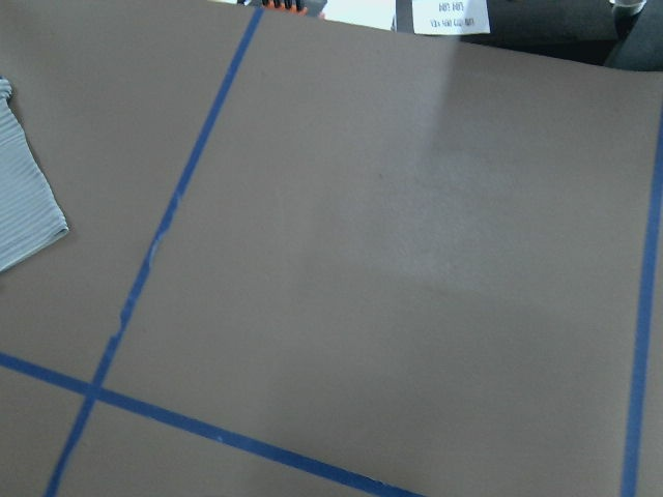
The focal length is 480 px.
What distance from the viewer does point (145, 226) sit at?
1.422 ft

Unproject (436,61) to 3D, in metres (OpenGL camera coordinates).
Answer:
(0.100, 0.179, -0.463)

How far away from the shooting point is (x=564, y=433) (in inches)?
13.64

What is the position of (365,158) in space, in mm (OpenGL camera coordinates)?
(29, 80, -436)

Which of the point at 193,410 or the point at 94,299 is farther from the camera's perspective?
the point at 94,299

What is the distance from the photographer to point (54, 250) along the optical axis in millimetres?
434

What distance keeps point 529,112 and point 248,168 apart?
0.862ft

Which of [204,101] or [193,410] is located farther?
[204,101]

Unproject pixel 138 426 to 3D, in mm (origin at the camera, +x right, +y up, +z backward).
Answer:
(-153, -141, -375)

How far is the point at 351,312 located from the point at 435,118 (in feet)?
0.65

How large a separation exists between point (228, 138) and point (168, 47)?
5.33 inches

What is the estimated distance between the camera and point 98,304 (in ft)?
1.35

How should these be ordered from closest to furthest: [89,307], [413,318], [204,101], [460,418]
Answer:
[460,418] → [413,318] → [89,307] → [204,101]

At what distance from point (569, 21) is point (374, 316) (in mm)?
364

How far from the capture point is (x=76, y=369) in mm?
395

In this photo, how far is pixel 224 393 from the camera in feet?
1.24

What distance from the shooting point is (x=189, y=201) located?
438 mm

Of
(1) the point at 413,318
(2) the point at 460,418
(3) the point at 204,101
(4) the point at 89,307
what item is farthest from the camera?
(3) the point at 204,101

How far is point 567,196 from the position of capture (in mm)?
406

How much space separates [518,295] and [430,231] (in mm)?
87

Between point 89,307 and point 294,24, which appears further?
point 294,24

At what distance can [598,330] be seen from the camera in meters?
0.37

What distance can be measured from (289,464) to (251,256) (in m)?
0.17
